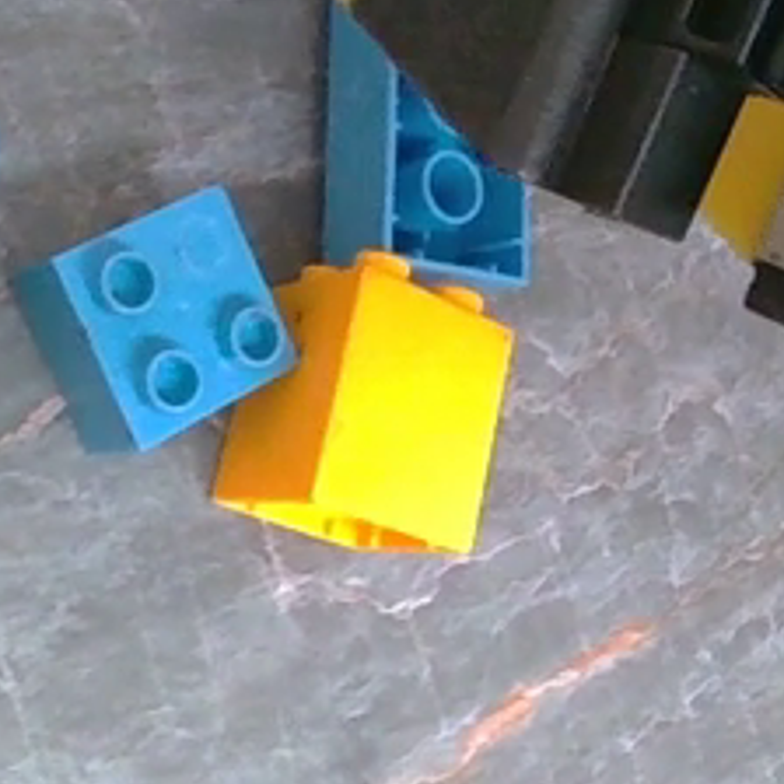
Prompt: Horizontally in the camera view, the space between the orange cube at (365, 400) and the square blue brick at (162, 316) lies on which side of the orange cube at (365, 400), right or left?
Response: Left.

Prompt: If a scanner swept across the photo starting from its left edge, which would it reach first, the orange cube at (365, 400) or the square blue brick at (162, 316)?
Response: The square blue brick.

